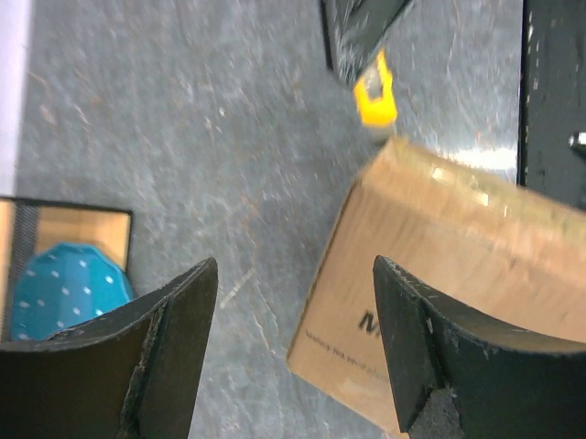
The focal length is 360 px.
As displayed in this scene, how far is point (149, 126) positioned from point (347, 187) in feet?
0.959

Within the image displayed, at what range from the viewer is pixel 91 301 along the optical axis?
477 mm

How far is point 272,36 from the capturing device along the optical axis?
46.1cm

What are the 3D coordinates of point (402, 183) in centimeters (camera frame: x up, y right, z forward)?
(2.1, 6.0, 20.6)

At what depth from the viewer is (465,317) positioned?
0.086m

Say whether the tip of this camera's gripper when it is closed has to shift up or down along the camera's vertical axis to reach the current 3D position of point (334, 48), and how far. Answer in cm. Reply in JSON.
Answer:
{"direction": "up", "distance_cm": 11.2}

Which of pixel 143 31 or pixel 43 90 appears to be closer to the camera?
pixel 143 31

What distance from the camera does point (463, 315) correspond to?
8.7 centimetres

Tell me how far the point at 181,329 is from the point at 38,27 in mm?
686

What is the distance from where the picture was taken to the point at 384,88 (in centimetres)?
21.7

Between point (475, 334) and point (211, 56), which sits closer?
point (475, 334)

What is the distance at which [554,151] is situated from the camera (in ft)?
1.214

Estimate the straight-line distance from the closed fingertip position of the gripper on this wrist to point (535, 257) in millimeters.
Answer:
127

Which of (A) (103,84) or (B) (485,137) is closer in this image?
(B) (485,137)

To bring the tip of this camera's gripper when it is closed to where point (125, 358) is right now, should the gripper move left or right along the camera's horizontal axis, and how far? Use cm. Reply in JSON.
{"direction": "left", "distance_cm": 3.4}

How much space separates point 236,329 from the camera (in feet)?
1.475

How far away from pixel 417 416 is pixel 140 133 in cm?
51.3

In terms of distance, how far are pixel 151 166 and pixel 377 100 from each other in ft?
1.227

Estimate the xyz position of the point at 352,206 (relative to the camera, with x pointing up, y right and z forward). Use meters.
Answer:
(0.009, 0.032, 0.216)

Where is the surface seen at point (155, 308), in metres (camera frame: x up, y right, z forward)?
(-0.023, -0.037, 0.092)

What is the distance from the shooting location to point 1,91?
57.0 cm

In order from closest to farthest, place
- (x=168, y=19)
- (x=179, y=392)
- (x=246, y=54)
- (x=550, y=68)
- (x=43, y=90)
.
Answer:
(x=179, y=392) < (x=550, y=68) < (x=246, y=54) < (x=168, y=19) < (x=43, y=90)

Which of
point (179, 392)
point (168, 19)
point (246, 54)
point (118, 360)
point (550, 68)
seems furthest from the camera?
point (168, 19)

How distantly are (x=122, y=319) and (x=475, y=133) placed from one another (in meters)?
0.406

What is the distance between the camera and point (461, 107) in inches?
15.65

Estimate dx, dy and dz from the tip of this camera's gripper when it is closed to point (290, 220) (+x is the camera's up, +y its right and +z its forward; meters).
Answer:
(0.019, -0.008, 0.291)
